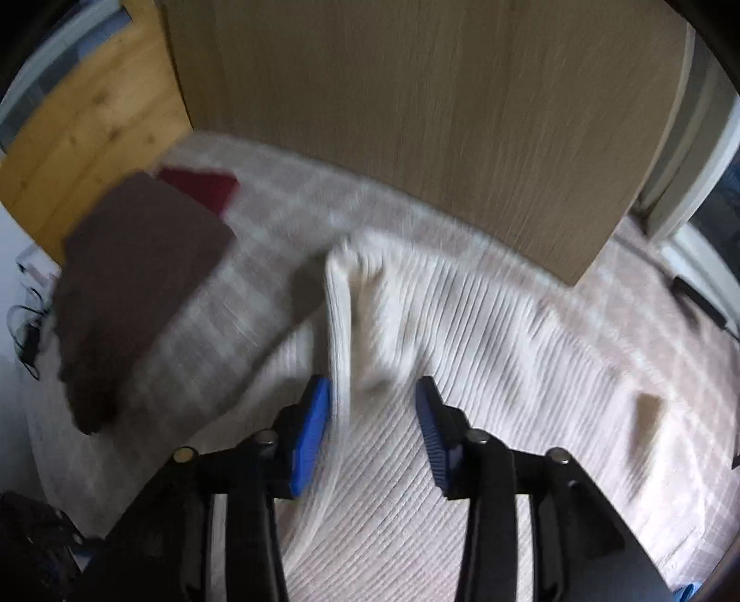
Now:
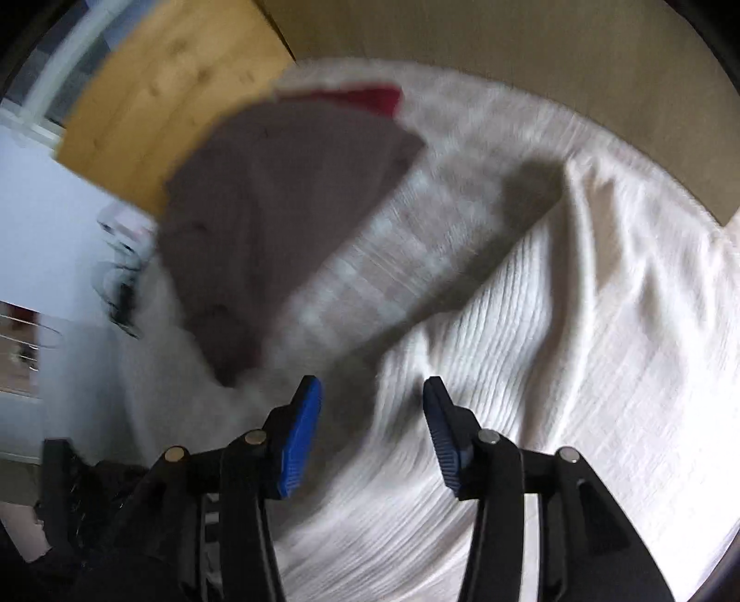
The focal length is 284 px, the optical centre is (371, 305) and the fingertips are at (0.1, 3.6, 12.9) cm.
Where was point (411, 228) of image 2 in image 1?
[212, 315]
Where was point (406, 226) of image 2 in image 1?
[209, 314]
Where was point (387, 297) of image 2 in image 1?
[190, 377]
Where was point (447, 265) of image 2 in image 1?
[231, 352]
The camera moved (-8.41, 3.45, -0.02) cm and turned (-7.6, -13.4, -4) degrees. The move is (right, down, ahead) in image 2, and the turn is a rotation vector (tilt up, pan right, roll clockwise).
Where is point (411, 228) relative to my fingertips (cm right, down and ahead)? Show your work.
Match in image 1: (212, 315)
Lens distortion: too large to triangulate
Depth by eye ≈ 20.6 cm
Right of the camera ≈ 3.0 cm
Down from the camera ≈ -5.8 cm
Offset = (right, down, depth) - fingertips = (3.0, -5.8, 20.6) - (0.1, 3.6, 12.9) = (2.9, -9.4, 7.7) cm
Would the fingertips close on that exact spot? no
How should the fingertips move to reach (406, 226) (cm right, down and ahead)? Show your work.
Match in image 1: (209, 314)
Lens distortion: too large to triangulate
Depth by eye ≈ 20.8 cm
Right of the camera ≈ 2.6 cm
Down from the camera ≈ -6.0 cm
Offset = (right, down, depth) - fingertips = (2.6, -6.0, 20.8) - (0.1, 3.6, 12.9) = (2.5, -9.6, 7.9) cm
Would the fingertips close on that exact spot? no
